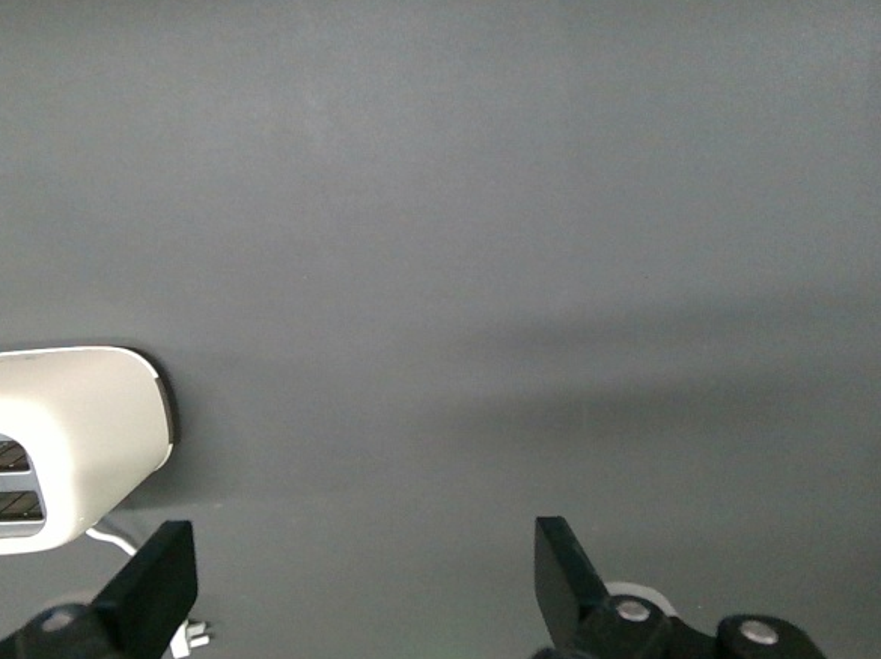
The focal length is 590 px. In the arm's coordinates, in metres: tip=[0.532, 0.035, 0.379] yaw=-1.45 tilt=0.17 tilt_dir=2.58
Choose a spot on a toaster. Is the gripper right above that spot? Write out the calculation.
Toaster: pixel (44, 444)
Going straight down, the gripper lands at: (436, 313)
Error right in the image ≈ -0.278 m
Error up in the image ≈ -0.067 m
Image right, in the arm's axes = (cos(yaw), sin(yaw)) = (cos(-1.45), sin(-1.45)) = (0.121, -0.993)
Image up, in the arm's axes = (-sin(yaw), cos(yaw)) = (0.993, 0.121)
Move = error right × image right + error up × image up = -0.278 × (0.121, -0.993) + (-0.067) × (0.993, 0.121) = (-0.100, 0.268) m
New position = tip + move = (0.532, 0.035) + (-0.100, 0.268) = (0.432, 0.303) m
Length of the move = √((-0.100)² + 0.268²) = 0.286 m
Lined up (within 0.02 m)? 0.286 ≥ 0.02, so no
